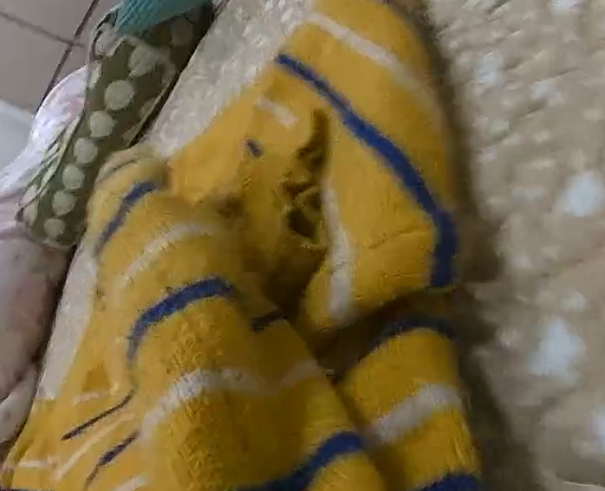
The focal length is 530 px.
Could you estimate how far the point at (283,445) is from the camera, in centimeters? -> 8.4 cm
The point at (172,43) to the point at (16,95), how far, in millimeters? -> 2117 mm
